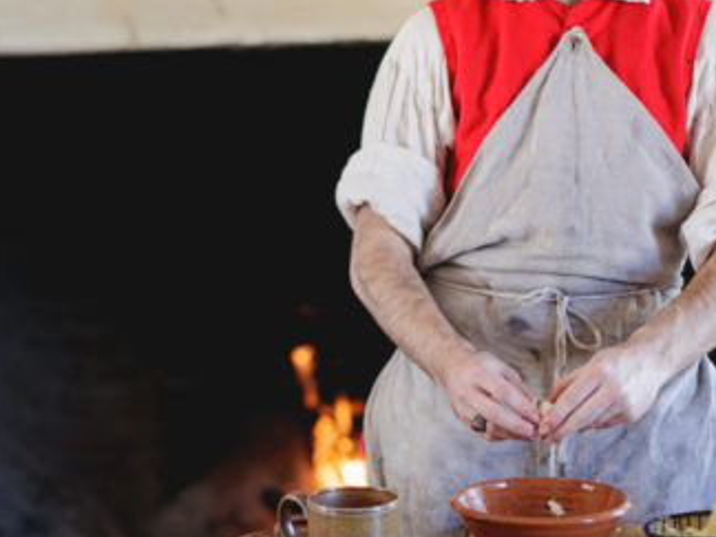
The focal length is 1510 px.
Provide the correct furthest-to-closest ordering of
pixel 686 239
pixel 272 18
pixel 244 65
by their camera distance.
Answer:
pixel 244 65 → pixel 272 18 → pixel 686 239

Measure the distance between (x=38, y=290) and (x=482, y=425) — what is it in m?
2.90

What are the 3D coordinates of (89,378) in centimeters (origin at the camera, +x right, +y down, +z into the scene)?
(-86, 36, 486)

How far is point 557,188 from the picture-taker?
8.27ft

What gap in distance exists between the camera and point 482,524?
184cm

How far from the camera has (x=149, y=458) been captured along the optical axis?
4.87 m

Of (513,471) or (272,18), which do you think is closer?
(513,471)

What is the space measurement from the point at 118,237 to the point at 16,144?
1.43 feet

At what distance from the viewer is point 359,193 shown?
255 cm

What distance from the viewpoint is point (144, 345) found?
4.84m

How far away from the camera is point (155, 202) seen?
4.75 meters

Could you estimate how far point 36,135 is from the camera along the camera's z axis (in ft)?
15.6

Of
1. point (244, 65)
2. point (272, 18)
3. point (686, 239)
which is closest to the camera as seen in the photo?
point (686, 239)

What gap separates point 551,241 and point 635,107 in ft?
0.85

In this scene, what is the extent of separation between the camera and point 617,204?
2.50 metres

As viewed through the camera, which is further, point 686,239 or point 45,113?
point 45,113

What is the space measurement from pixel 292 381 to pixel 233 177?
2.19ft

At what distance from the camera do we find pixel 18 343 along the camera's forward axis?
4.94 meters

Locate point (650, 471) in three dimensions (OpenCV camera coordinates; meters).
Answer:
(0.48, 0.34, 2.51)

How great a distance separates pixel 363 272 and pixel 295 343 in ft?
7.38

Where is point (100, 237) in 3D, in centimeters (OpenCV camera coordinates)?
(-82, -10, 479)

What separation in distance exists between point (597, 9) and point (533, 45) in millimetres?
123

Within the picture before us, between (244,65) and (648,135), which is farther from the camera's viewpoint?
(244,65)
